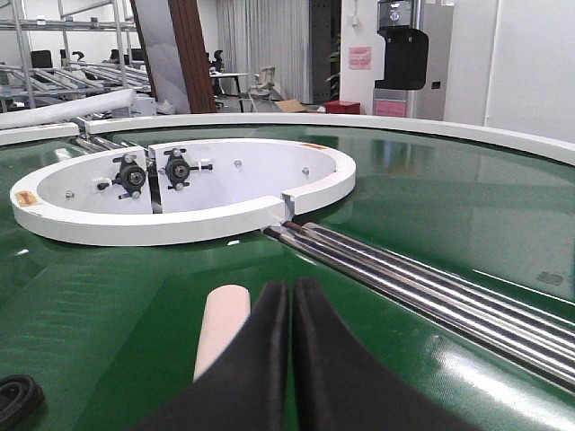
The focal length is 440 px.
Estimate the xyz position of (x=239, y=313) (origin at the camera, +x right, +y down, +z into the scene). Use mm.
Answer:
(-38, 91, 356)

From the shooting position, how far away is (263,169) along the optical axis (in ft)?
3.724

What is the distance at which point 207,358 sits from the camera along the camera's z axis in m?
0.308

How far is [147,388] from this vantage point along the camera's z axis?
362 mm

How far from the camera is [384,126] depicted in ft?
4.996

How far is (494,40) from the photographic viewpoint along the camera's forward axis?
3234 mm

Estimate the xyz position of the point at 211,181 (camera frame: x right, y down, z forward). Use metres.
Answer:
(-0.197, -0.047, 1.156)

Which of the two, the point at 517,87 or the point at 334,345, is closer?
the point at 334,345

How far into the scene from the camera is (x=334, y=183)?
30.01 inches

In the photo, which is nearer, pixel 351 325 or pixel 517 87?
pixel 351 325

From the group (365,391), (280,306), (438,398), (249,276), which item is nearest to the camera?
(365,391)

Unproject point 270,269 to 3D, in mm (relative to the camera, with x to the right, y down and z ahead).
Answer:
(-20, 87, 553)

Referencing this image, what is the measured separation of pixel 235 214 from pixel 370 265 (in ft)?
0.666

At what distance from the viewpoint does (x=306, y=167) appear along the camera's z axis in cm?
106.2

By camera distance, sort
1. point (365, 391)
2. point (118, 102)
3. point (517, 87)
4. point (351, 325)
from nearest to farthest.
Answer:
point (365, 391) < point (351, 325) < point (118, 102) < point (517, 87)

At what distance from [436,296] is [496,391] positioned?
0.463 feet

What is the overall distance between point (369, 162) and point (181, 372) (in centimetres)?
80.6

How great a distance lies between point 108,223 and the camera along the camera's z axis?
608 millimetres

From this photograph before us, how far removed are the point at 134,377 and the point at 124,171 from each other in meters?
0.728

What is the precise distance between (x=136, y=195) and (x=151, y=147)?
0.122 m

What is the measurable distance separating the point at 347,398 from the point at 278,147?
1066 mm

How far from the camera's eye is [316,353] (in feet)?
0.264

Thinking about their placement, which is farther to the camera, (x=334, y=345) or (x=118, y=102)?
(x=118, y=102)
